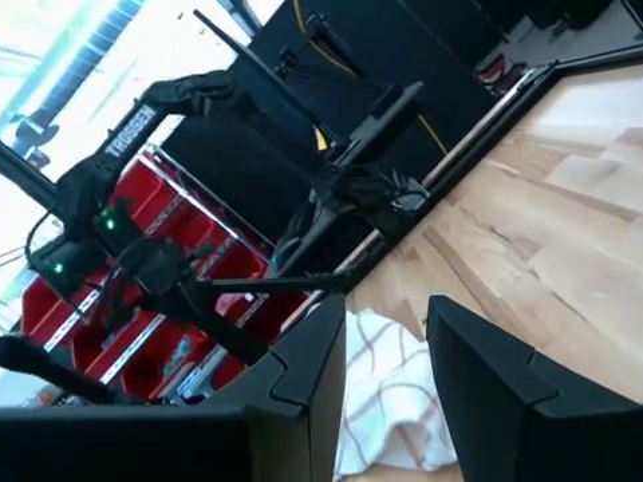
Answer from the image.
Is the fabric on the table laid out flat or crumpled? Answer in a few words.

Crumpled

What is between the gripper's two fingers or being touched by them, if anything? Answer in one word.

Cloth

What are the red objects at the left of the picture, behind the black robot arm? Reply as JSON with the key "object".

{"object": "storage bins"}

What distance is there between point (23, 295) and the towel at pixel (379, 390)? Give it in cm. Round it. Spell it out.

two hundred eighty-one centimetres

So how far away from us is point (82, 359) in this picture? Give it in cm. Round it. Spell it out.

two hundred forty-nine centimetres

From the camera's point of view, which is nearer: point (149, 268) or the towel at pixel (379, 390)?

the towel at pixel (379, 390)

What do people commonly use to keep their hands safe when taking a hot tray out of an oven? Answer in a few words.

Oven mitts

